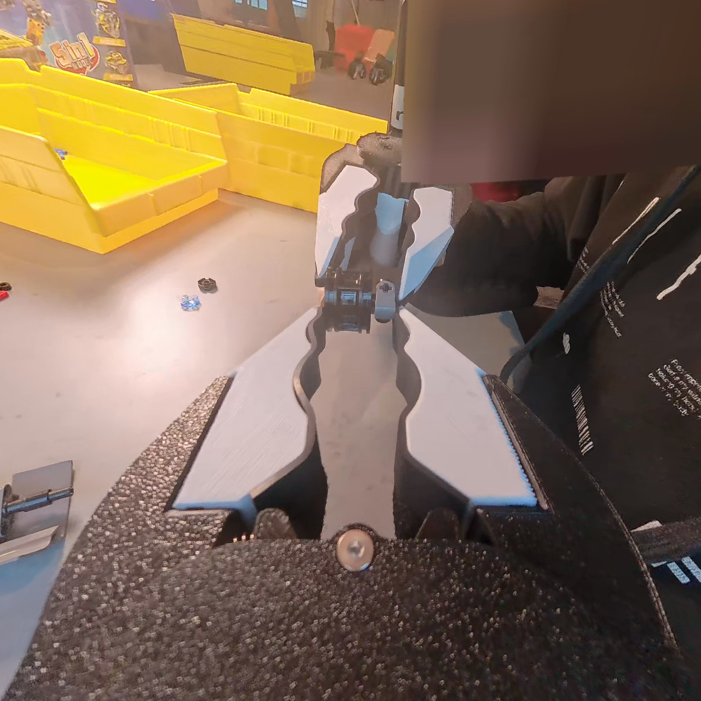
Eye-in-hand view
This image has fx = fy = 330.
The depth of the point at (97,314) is 0.272 m.
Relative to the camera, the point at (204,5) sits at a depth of 2.350 m.
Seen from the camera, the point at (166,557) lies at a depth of 0.057 m.
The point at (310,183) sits 0.442 m from the camera.
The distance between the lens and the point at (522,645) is 0.042 m.
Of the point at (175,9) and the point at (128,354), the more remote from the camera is the point at (175,9).
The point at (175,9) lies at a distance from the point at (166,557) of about 1.080 m.
